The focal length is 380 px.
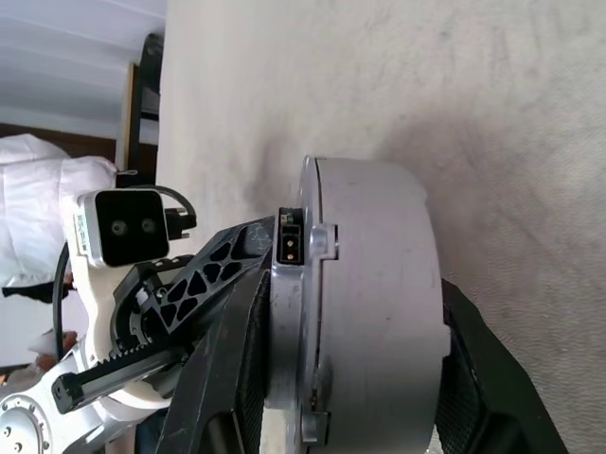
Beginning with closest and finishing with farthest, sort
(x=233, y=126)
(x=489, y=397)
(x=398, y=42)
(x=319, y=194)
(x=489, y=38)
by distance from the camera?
(x=489, y=397)
(x=319, y=194)
(x=489, y=38)
(x=398, y=42)
(x=233, y=126)

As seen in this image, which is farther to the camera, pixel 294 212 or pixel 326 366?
pixel 294 212

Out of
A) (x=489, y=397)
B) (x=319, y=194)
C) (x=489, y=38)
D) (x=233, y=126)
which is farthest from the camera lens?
(x=233, y=126)

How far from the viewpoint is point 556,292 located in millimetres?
89

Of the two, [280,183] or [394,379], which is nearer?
[394,379]

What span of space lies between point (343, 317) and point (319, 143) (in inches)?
5.56

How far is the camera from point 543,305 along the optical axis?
9.1cm

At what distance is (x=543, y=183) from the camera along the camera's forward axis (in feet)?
0.302

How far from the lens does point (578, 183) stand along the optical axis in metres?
0.085

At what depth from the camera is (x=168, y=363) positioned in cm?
15.2

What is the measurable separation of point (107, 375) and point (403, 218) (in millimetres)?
122

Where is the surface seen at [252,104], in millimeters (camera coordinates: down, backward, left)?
(-92, -279, 34)

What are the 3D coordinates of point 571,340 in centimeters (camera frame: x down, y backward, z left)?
(2.6, -8.6, -6.3)

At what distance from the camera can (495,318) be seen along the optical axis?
0.102 meters

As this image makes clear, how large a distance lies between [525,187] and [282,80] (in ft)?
0.580

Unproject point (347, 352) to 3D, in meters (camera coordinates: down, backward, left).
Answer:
(0.023, -0.067, -0.009)

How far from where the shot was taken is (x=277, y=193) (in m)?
0.237

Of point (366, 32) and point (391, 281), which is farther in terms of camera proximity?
point (366, 32)

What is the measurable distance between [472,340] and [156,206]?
0.180 metres

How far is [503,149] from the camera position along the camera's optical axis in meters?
0.103

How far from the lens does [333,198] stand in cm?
8.1

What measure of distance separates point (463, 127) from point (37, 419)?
0.269 meters
